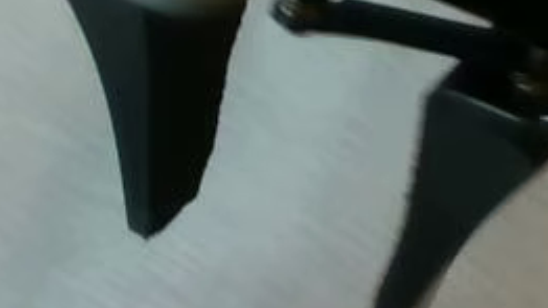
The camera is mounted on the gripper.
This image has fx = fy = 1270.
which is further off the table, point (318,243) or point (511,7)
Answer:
point (511,7)
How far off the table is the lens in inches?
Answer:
roughly 17 inches
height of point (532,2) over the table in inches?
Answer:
roughly 11 inches
